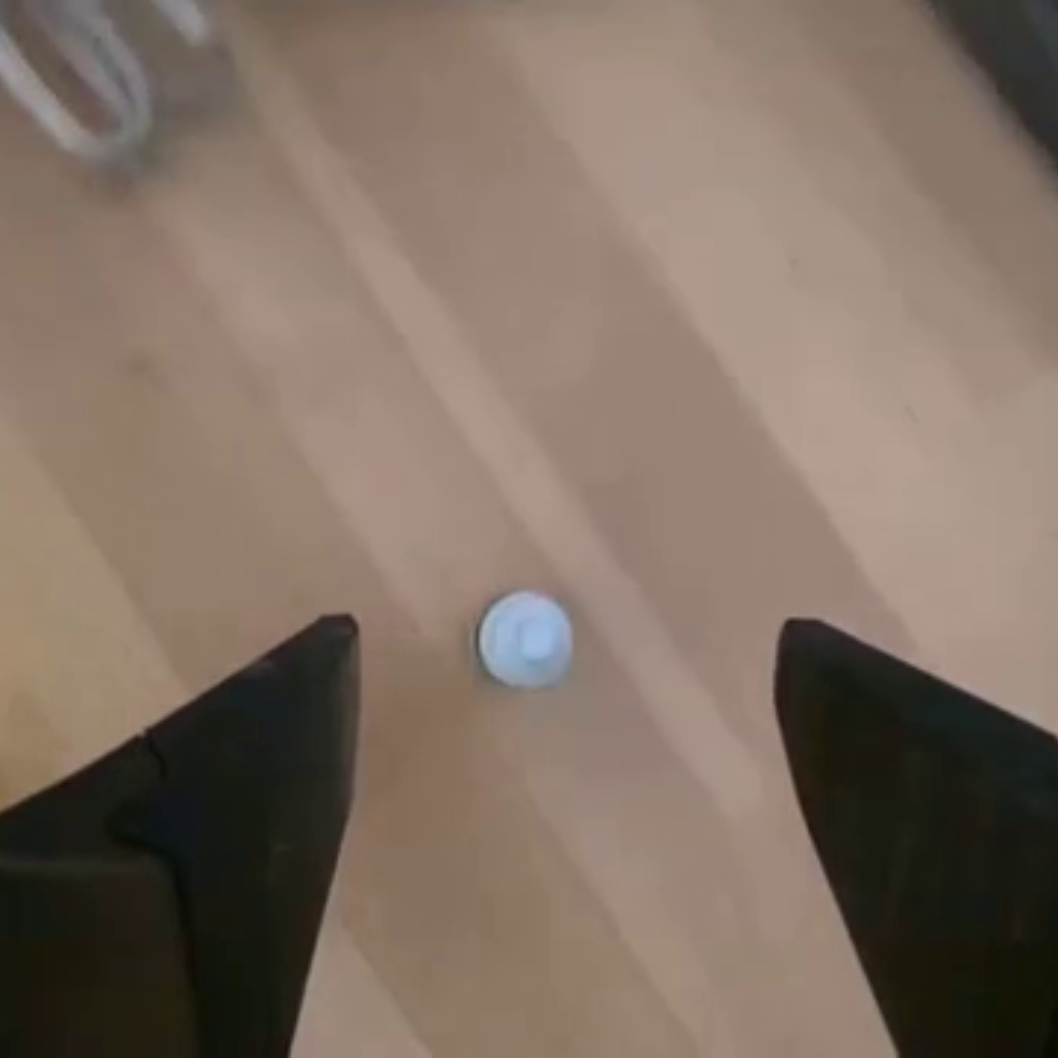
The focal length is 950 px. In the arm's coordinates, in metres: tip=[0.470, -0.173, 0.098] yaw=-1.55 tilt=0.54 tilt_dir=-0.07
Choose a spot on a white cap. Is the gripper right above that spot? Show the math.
White cap: at (527, 621)
Where the gripper would land: (500, 696)
Offset right in the picture ≈ 0.005 m
Offset up in the picture ≈ 0.016 m
Picture right, in the arm's axes = (cos(yaw), sin(yaw)) = (cos(-1.55), sin(-1.55)) = (0.021, -1.000)
Picture up, in the arm's axes = (-sin(yaw), cos(yaw)) = (1.000, 0.021)
Move = offset right × picture right + offset up × picture up = 0.005 × (0.021, -1.000) + 0.016 × (1.000, 0.021) = (0.016, -0.005) m
Target = tip + move = (0.470, -0.173) + (0.016, -0.005) = (0.486, -0.178) m
Length of the move = √(0.016² + (-0.005)²) = 0.017 m
Lined up (within 0.02 m)? 0.017 < 0.02, so yes
